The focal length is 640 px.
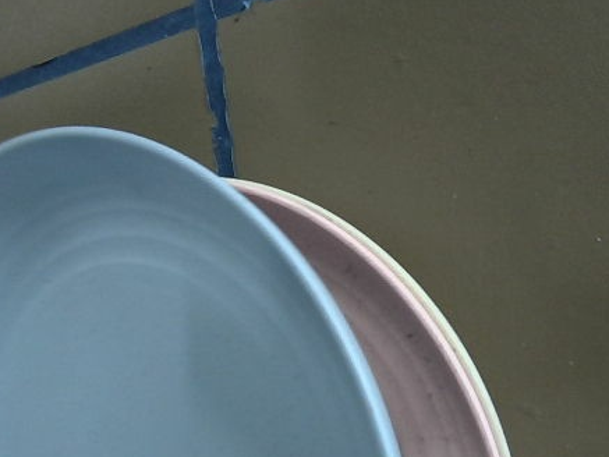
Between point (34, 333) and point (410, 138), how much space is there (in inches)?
5.71

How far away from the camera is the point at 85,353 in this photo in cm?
21.5

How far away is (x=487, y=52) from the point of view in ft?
0.692

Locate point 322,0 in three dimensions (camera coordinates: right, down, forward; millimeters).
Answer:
(7, -85, 241)

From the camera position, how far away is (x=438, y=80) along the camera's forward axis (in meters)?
0.219

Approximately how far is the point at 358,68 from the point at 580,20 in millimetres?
77

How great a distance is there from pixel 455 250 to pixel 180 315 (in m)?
0.093

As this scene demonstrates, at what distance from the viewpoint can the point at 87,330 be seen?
215 millimetres

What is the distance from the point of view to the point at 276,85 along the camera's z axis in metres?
0.252

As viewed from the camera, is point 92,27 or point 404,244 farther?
point 92,27

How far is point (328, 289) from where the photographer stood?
8.45 inches

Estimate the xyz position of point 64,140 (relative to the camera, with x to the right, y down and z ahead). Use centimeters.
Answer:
(-7.2, -2.7, 20.1)

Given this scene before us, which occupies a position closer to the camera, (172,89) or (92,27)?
(172,89)

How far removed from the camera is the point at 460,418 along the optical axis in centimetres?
19.0

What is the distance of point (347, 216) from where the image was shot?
0.236 m

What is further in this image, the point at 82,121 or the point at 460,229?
the point at 82,121

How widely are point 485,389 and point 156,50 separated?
192 millimetres

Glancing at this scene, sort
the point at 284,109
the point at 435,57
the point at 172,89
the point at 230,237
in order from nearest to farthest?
the point at 230,237 → the point at 435,57 → the point at 284,109 → the point at 172,89

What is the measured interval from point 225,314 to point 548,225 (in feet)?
0.346

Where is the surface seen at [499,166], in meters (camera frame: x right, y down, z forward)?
(0.064, -0.021, 0.209)

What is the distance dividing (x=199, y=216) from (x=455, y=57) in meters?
0.101

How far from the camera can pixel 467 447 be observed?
0.624ft

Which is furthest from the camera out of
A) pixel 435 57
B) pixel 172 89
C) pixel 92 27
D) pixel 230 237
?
pixel 92 27
